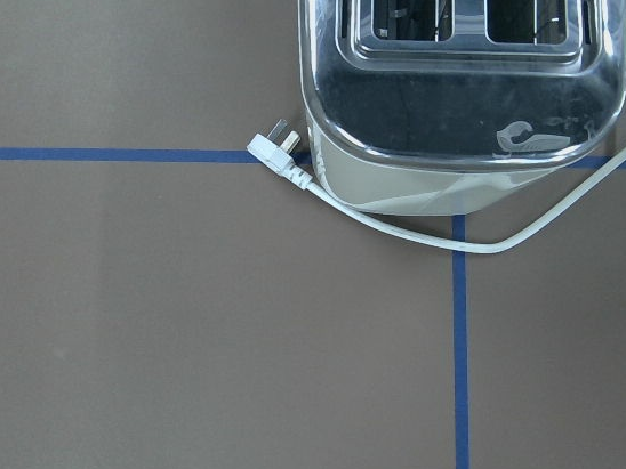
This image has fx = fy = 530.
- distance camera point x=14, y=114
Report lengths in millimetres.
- approx. 431 mm
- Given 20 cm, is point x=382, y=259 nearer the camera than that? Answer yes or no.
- no
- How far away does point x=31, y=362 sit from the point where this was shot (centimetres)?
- approx. 41.0 cm
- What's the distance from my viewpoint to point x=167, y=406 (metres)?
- approx. 0.404 m
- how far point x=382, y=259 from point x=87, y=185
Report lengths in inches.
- approx. 9.4 in
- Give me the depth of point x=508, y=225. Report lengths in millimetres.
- approx. 409 mm
